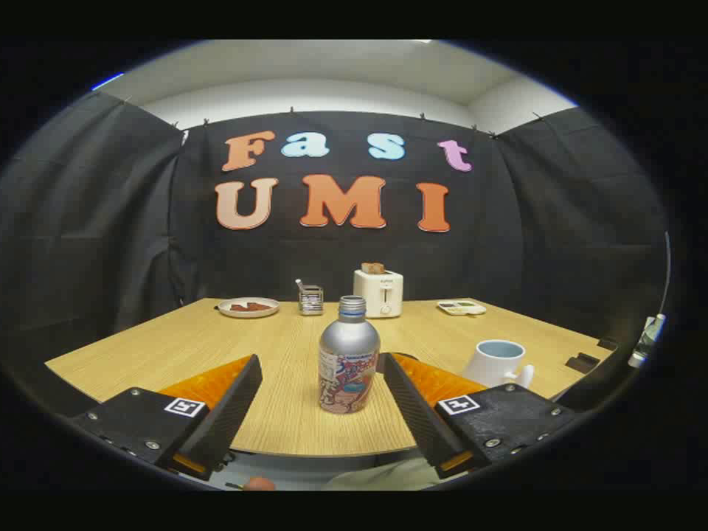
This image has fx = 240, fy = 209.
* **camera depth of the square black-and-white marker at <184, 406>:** 58 millimeters
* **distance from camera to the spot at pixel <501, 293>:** 940 millimeters
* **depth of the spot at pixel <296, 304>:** 876 millimeters
